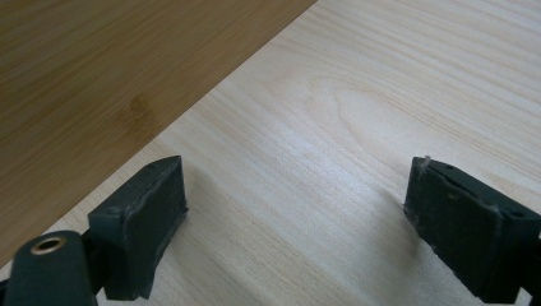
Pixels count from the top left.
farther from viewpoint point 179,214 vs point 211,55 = point 211,55
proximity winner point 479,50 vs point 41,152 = point 41,152
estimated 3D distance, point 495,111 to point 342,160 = 7.6 centimeters
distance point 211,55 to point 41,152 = 7.0 centimeters
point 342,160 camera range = 11.3 centimeters
